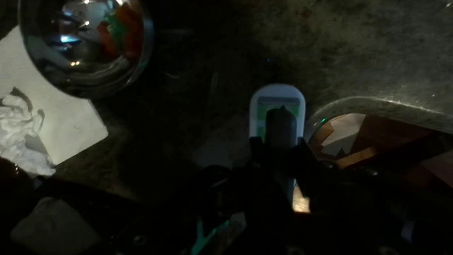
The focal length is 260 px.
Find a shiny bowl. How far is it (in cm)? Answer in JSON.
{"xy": [89, 36], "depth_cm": 26.4}
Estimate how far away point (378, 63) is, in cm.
23.8
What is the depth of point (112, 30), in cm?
27.0
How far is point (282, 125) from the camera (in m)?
0.158
